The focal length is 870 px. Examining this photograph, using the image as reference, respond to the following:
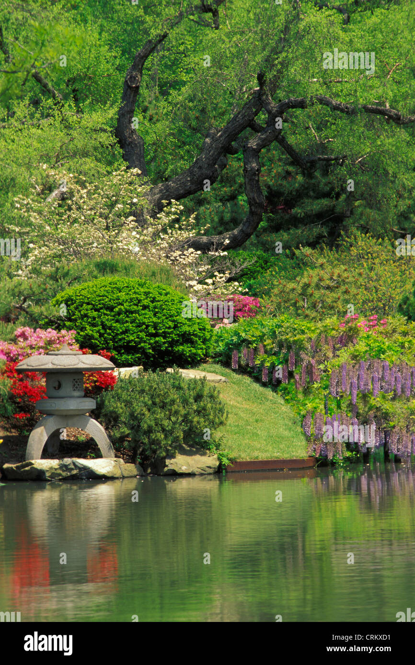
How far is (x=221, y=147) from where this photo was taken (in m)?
33.1

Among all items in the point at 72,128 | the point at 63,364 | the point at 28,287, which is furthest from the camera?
the point at 72,128

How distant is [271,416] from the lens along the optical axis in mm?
18062

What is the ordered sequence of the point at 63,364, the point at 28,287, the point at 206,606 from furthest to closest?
the point at 28,287 → the point at 63,364 → the point at 206,606

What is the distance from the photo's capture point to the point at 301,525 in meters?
10.2

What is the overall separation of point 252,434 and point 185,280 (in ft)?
31.6

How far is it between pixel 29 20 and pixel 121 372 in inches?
291

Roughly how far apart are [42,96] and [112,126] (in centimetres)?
398

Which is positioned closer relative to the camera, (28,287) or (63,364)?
(63,364)

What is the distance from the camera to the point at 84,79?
39.5 metres

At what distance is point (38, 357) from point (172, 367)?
4.85 meters

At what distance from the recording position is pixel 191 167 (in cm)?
3356

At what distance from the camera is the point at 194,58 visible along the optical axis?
121 ft

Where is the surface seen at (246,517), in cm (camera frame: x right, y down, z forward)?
(48, 231, 1082)

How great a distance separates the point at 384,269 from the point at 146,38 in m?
22.0

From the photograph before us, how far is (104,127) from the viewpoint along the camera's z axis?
3309 centimetres

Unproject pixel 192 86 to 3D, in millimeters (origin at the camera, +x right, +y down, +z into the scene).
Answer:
(-583, -9503, 33562)

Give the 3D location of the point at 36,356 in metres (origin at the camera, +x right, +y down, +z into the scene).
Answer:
(-3.10, 0.44, 15.75)

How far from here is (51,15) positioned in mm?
14367

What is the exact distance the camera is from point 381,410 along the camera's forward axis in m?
17.4

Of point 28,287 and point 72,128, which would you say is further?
point 72,128

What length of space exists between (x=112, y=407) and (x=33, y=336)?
2.68 metres
